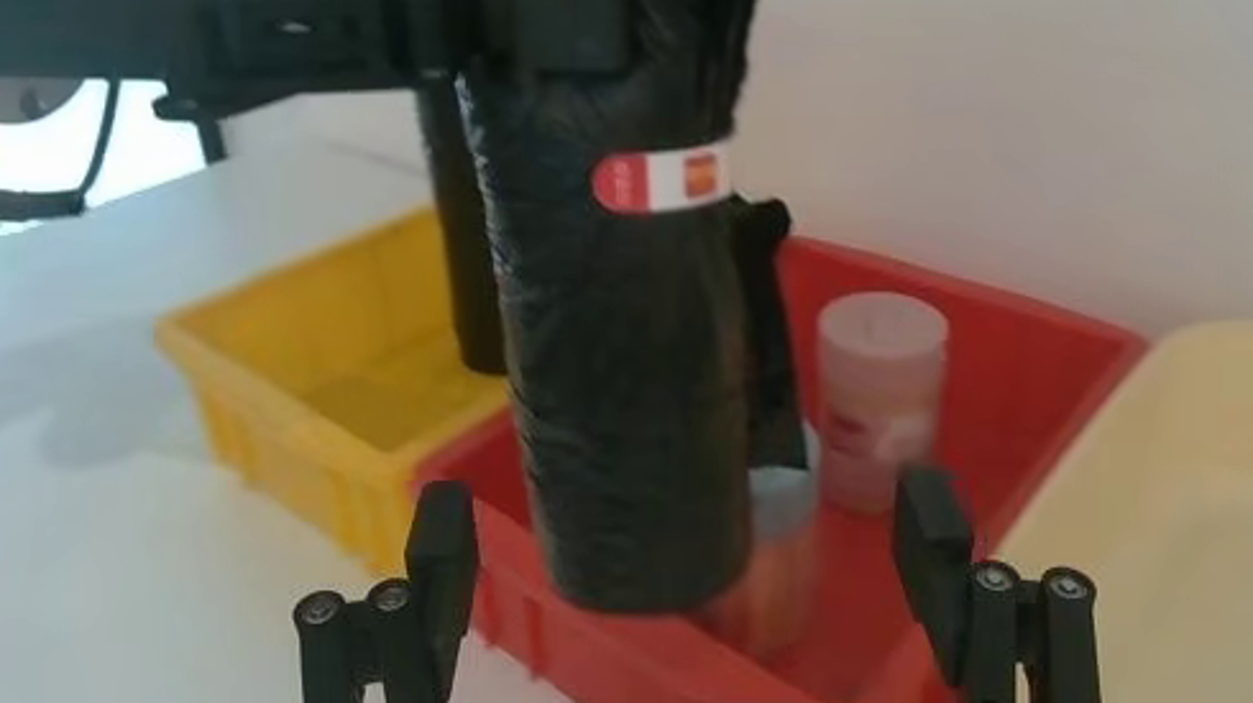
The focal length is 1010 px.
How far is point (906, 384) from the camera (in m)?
0.384
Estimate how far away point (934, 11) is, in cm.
48.1
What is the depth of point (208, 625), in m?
0.378
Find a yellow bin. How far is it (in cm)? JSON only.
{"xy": [326, 377], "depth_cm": 51.1}
